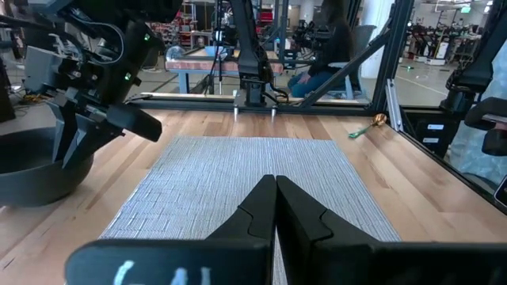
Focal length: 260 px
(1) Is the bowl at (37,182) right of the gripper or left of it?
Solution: left
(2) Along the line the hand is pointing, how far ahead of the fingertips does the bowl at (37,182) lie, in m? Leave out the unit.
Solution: 0.181
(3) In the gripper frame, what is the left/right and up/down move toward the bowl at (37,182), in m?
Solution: left by 0.279 / down by 0.095
